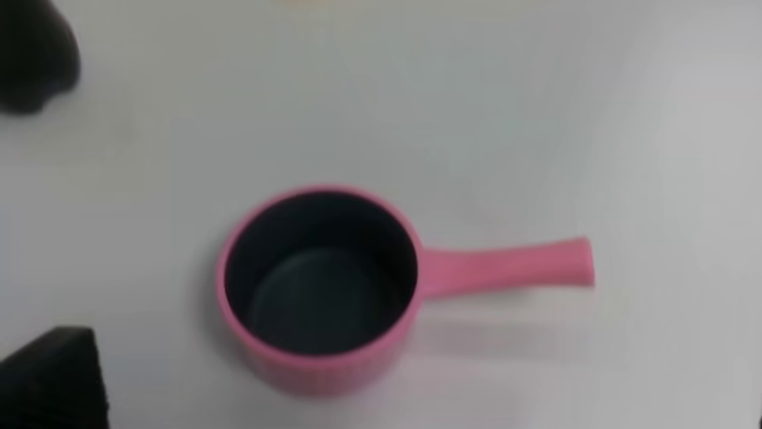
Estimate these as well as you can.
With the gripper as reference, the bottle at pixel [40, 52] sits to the left.
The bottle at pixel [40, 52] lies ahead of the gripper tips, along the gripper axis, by 0.313 m.
